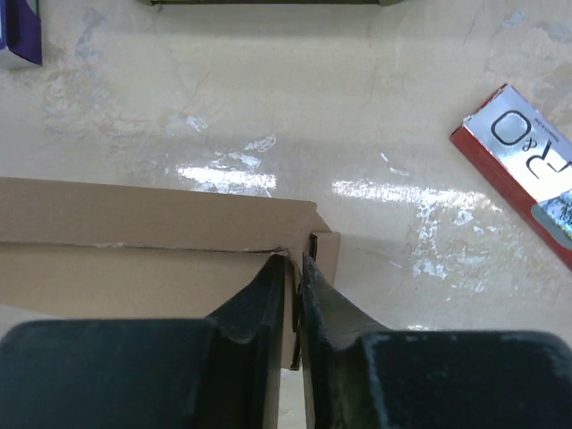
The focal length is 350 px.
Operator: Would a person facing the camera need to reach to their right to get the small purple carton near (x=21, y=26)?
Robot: yes
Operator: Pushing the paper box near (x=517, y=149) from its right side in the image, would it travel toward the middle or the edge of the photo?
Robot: the middle
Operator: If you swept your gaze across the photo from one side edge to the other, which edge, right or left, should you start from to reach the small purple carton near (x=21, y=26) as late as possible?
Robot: right
